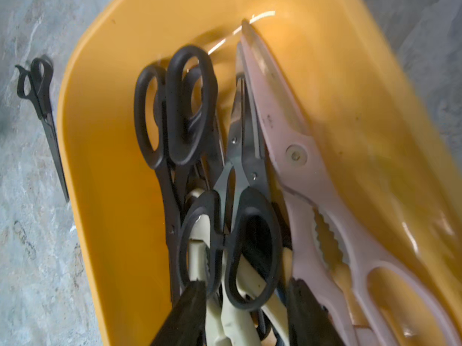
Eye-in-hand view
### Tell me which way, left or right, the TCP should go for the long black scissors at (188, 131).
left

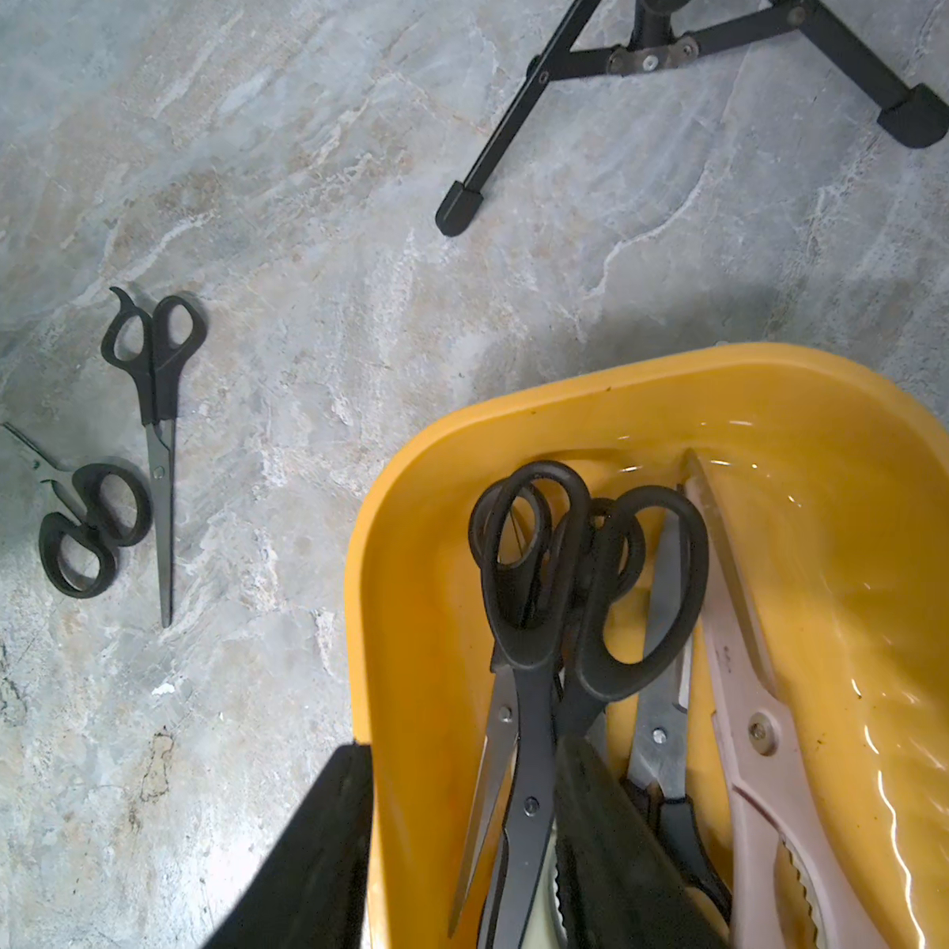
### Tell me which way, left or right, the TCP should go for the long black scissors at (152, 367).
left

